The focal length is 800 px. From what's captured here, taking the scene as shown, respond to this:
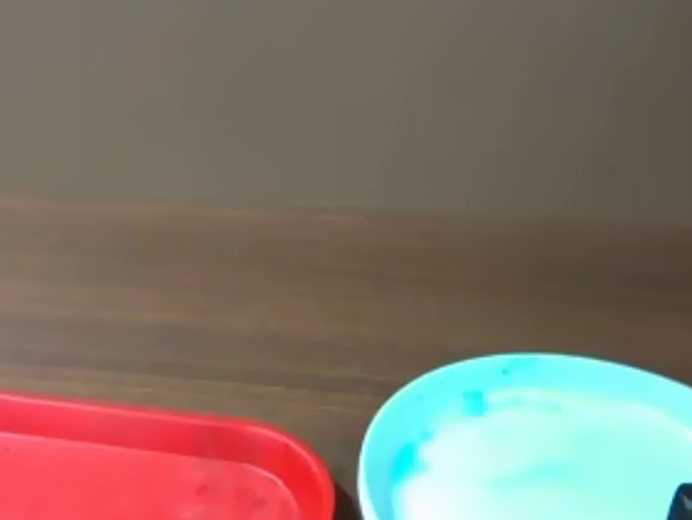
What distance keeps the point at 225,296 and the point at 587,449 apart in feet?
0.77

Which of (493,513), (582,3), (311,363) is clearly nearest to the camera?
(493,513)

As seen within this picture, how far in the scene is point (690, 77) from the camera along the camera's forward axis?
22.85 inches

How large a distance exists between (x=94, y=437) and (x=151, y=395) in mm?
45

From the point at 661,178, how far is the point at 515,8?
173mm

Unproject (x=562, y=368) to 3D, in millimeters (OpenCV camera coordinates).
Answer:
(108, 54, 416)

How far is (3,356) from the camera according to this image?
439 mm

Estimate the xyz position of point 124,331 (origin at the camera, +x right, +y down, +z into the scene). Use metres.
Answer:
(-0.133, 0.042, 0.469)

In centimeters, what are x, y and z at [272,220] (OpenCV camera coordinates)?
(-5.8, -3.1, 61.2)

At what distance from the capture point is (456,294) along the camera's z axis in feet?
1.73

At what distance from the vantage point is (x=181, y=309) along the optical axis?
0.49 metres

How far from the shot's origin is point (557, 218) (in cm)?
63.5

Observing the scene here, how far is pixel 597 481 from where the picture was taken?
36.7 cm

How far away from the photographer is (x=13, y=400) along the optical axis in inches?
15.00

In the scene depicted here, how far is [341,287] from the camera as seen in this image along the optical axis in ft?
1.73

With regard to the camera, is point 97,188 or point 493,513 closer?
point 493,513

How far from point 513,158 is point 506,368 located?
0.803ft

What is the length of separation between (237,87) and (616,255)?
0.30 meters

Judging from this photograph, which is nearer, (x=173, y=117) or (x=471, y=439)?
(x=471, y=439)

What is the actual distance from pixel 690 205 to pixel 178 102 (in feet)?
1.30

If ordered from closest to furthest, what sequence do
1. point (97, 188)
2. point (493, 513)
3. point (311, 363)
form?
point (493, 513)
point (311, 363)
point (97, 188)

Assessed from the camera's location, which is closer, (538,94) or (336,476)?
(336,476)

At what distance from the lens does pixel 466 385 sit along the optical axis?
40.1 cm
